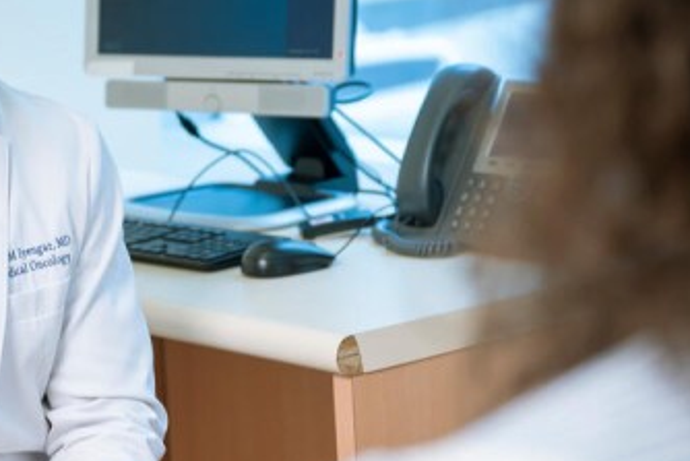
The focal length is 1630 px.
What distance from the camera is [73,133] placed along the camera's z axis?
6.01 ft

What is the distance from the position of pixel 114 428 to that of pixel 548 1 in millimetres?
1214

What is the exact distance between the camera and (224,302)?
1.85 m

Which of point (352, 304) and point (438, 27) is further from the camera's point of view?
point (438, 27)

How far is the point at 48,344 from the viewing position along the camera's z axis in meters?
1.73

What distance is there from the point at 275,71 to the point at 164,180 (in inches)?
16.8

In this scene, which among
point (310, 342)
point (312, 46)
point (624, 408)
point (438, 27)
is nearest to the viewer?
point (624, 408)

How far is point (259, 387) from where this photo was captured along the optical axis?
2491mm

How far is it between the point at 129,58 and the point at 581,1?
74.2 inches

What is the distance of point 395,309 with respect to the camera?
178cm

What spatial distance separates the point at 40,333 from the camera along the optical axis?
172 centimetres

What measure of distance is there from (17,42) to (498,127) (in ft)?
3.31

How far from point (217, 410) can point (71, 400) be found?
2.69ft

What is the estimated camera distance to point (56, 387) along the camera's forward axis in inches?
68.9

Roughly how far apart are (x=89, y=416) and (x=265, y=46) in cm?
75

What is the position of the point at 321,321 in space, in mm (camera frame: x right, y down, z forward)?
(-25, 96, 1731)

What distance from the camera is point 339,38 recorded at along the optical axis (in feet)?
7.37

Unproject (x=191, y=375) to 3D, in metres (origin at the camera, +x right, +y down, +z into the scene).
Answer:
(-0.25, 0.23, 2.59)

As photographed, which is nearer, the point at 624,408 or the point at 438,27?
the point at 624,408

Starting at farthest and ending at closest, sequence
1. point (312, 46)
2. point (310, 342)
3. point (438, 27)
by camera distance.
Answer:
point (438, 27) > point (312, 46) > point (310, 342)

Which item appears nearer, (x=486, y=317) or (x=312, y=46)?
(x=486, y=317)

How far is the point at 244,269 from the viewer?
1.96 meters

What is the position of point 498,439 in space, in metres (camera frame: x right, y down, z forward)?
(0.05, 0.07, 0.55)
